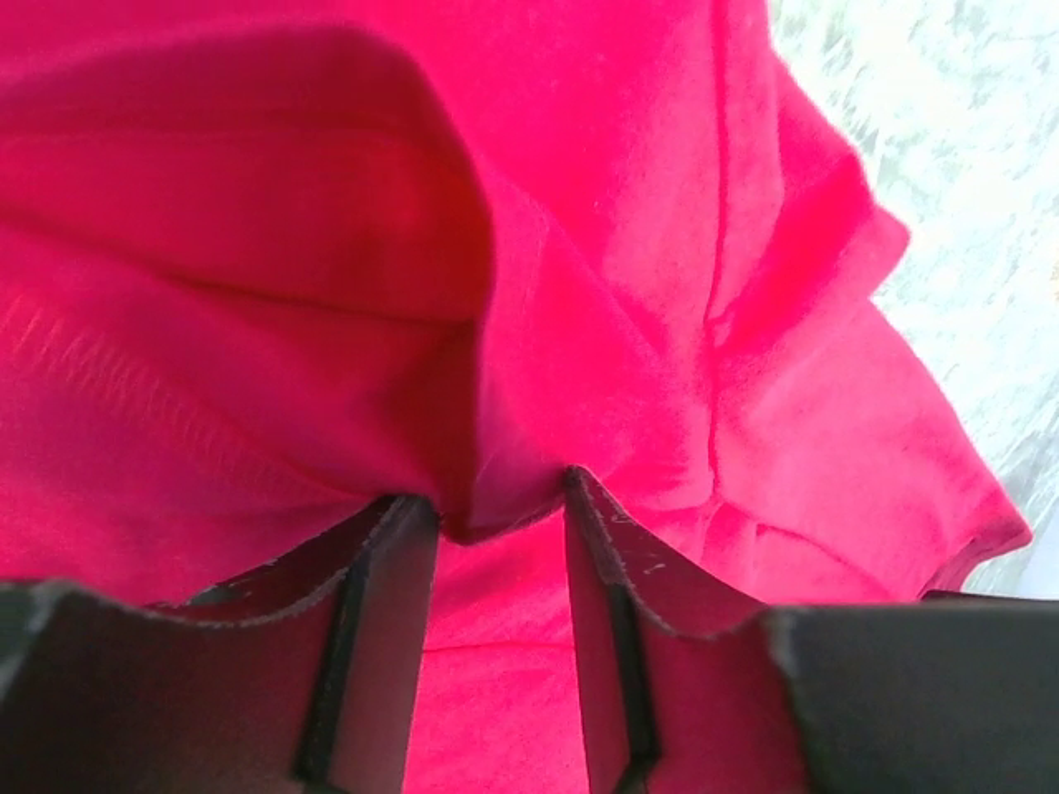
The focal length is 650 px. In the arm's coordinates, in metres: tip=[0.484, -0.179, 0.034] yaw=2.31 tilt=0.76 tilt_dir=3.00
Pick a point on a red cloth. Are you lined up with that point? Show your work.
Red cloth: pixel (249, 248)
Going straight down, the gripper lands at: (501, 478)
Error right in the image: about -0.044 m
Error up in the image: about 0.056 m
Image right, in the arm's axes = (cos(yaw), sin(yaw)) = (cos(2.31), sin(2.31)) = (-0.674, 0.739)
Image up, in the arm's axes = (-sin(yaw), cos(yaw)) = (-0.739, -0.674)
Move = error right * image right + error up * image up = -0.044 * (-0.674, 0.739) + 0.056 * (-0.739, -0.674) = (-0.012, -0.070) m
Goal = tip + move = (0.484, -0.179) + (-0.012, -0.070) = (0.472, -0.249) m
Distance to move = sqrt((-0.012)^2 + (-0.070)^2) = 0.071 m
Lined up (within 0.02 m)? 0.071 >= 0.02, so no
